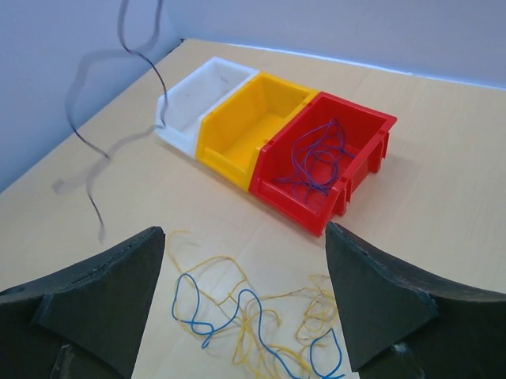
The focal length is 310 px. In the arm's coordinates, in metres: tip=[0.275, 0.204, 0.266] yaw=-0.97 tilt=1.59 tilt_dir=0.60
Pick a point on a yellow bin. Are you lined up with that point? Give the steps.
Yellow bin: at (236, 130)
Where the gripper would land if lowered straight down: (300, 357)
Offset right in the image ≈ -0.071 m
Offset up in the image ≈ 0.343 m
Image right, in the arm's axes = (cos(yaw), sin(yaw)) = (cos(-0.97), sin(-0.97)) = (0.565, -0.825)
Image up, in the arm's axes = (-sin(yaw), cos(yaw)) = (0.825, 0.565)
Move = offset right × image right + offset up × image up = -0.071 × (0.565, -0.825) + 0.343 × (0.825, 0.565) = (0.243, 0.252) m
Target = tip + move = (0.275, 0.204) + (0.243, 0.252) = (0.518, 0.456) m
Distance to move = √(0.243² + 0.252²) = 0.350 m
Lined up (within 0.02 m)? 0.350 ≥ 0.02, so no
